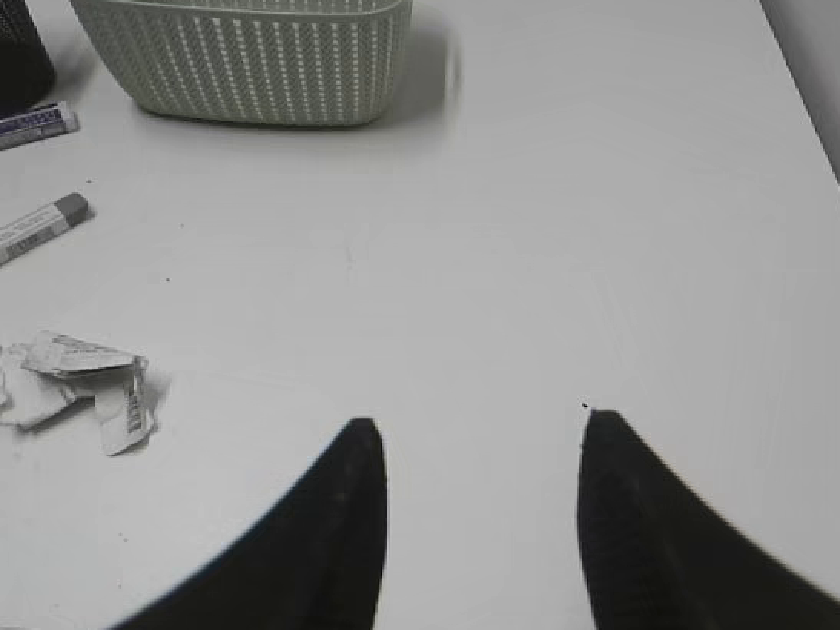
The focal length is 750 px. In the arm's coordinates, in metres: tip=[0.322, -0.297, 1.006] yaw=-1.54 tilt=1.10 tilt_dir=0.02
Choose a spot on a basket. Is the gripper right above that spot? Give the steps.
Basket: pixel (244, 46)
Where the gripper would land: below the image
Error right in the image ~ -0.134 m
Error up in the image ~ 0.352 m
Image right, in the arm's axes = (cos(yaw), sin(yaw)) = (cos(-1.54), sin(-1.54)) = (0.031, -1.000)
Image up, in the arm's axes = (-sin(yaw), cos(yaw)) = (1.000, 0.031)
Move = error right * image right + error up * image up = -0.134 * (0.031, -1.000) + 0.352 * (1.000, 0.031) = (0.348, 0.145) m
Target = tip + move = (0.322, -0.297) + (0.348, 0.145) = (0.670, -0.152) m
Distance to move = sqrt(0.348**2 + 0.145**2) = 0.377 m
Lined up (within 0.02 m)? 0.377 >= 0.02, so no
